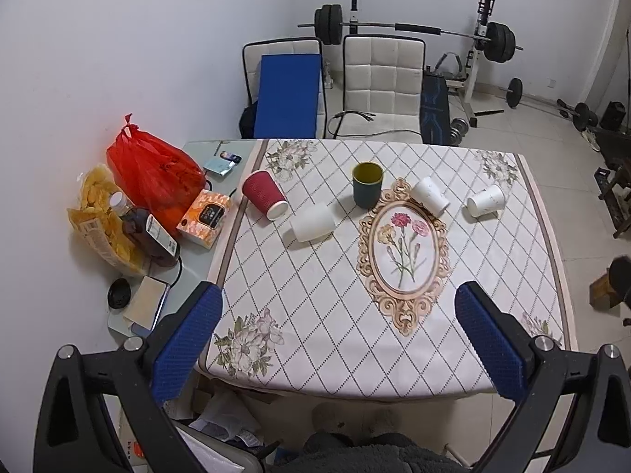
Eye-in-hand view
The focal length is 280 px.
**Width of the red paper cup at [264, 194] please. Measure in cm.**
Approximately 7.7 cm.

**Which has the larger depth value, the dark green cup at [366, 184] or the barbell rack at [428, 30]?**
The barbell rack.

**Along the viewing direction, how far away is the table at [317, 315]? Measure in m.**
Approximately 0.535 m.

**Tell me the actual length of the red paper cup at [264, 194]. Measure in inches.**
Approximately 5.0 in.

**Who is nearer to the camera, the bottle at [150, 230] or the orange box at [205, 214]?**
The bottle.

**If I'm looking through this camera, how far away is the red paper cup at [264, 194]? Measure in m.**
Approximately 0.651 m.

